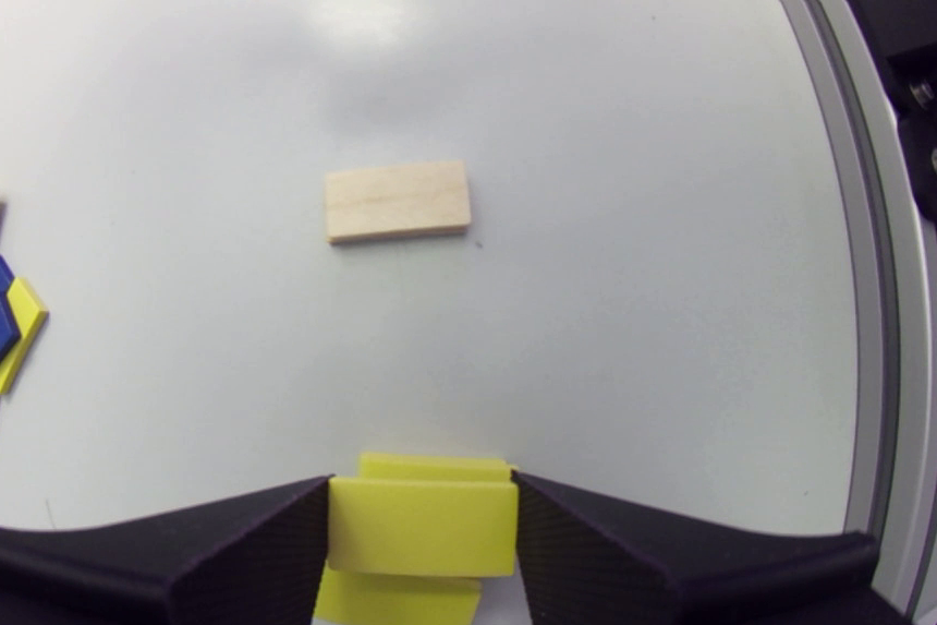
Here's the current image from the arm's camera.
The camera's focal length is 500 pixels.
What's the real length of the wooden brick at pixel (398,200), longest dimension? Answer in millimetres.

I make the wooden brick at pixel (398,200) about 40 millimetres.

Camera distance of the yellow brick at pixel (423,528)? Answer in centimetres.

It's about 13.2 centimetres away.

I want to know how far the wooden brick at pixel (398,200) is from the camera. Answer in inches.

The depth is 5.1 inches.

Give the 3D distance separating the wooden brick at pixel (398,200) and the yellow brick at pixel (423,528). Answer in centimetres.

9.0 centimetres or so.

